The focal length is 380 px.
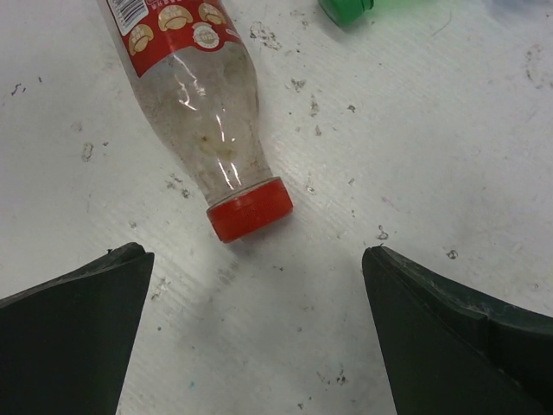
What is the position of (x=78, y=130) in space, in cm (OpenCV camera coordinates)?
(-11.7, -4.6, 21.5)

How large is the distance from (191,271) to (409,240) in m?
0.118

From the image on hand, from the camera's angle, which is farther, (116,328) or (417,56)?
(417,56)

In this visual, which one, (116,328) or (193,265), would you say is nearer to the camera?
(116,328)

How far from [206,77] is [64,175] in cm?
11.3

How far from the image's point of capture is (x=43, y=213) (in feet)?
0.694

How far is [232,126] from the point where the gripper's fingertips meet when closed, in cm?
5.8

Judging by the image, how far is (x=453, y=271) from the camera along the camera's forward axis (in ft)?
0.646

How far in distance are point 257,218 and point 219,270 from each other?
52 millimetres

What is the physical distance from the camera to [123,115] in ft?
0.705

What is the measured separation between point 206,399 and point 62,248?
116mm

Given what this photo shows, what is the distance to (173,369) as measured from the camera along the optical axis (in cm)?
19.9

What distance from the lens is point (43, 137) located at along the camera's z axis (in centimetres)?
21.6

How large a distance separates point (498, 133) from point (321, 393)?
0.166 metres

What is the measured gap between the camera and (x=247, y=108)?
17.3 cm

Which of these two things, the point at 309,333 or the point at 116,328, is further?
the point at 309,333

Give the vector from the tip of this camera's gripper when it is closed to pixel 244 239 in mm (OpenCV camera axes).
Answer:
(-9, 0, 55)

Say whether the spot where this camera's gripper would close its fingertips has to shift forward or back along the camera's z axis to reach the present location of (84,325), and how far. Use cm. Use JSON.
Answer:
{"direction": "back", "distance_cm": 5.4}

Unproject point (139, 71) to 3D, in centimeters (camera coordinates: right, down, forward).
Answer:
(-6.2, -6.1, 16.6)

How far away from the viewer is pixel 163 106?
0.166m

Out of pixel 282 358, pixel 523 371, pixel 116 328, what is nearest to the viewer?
pixel 523 371

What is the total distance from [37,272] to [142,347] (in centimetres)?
7.5

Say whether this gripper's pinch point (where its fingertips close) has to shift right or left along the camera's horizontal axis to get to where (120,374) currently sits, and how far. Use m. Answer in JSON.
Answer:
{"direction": "left", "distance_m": 0.043}

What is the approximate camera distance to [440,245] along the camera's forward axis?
0.199m

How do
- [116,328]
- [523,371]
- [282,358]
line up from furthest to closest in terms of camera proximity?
[282,358] > [116,328] > [523,371]

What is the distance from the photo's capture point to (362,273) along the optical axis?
19.9cm

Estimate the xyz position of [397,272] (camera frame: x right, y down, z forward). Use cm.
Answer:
(3.8, 2.0, 11.8)
